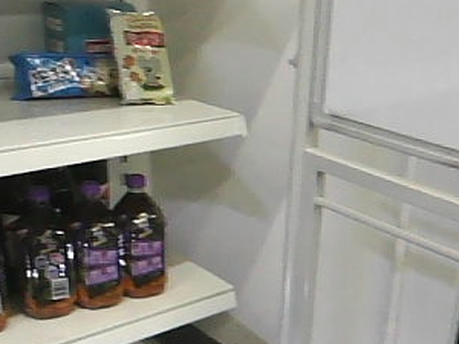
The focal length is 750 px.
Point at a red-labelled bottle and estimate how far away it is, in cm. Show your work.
Location: (141, 220)
Edges: (134, 173), (148, 296)
Apparent size = sqrt((148 - 134)**2 + (296 - 173)**2) = 124 px
True size ~ 20.2 cm
Depth = focal length * true size / apparent size = 750 * 20.2 / 124 = 122.2 cm
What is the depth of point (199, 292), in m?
1.28
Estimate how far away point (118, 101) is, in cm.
124.6
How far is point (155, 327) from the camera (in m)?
1.20
